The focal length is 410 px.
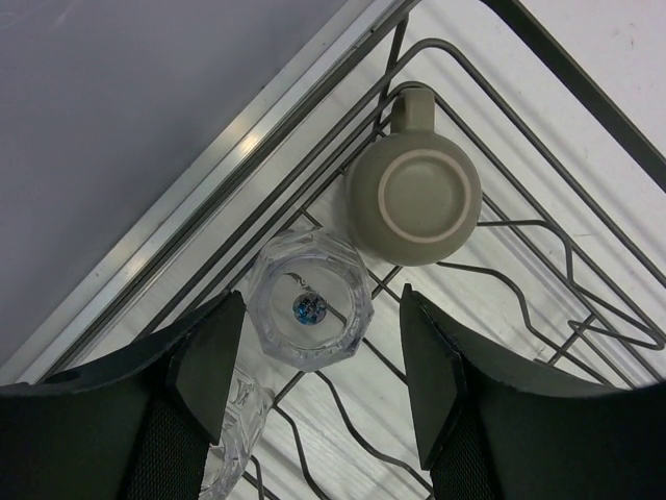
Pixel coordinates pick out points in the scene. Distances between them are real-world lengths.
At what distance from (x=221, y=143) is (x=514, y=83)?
187mm

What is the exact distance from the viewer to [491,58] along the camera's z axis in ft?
0.826

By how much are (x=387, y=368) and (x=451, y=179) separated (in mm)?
134

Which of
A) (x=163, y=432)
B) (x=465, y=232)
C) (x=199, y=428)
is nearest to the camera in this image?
(x=163, y=432)

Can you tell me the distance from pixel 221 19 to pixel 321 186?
3.91 inches

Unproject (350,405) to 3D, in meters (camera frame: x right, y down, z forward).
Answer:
(0.007, 0.095, 0.253)

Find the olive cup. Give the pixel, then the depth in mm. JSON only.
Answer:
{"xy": [414, 203], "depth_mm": 170}

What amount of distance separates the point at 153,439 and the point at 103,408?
0.020 meters

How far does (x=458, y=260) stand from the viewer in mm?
255

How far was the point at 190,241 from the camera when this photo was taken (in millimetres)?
242

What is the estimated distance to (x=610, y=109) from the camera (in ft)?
0.457

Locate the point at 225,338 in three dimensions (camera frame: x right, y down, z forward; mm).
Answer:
(-35, 26, 126)

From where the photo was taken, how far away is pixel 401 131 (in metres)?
0.179

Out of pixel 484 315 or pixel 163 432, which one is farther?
pixel 484 315

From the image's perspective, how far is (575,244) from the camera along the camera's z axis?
0.856 ft

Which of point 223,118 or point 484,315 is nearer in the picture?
point 223,118

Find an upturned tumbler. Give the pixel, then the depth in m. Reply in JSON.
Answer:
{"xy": [309, 310], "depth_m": 0.153}

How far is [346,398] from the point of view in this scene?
0.253 meters

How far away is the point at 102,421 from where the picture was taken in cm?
6.0
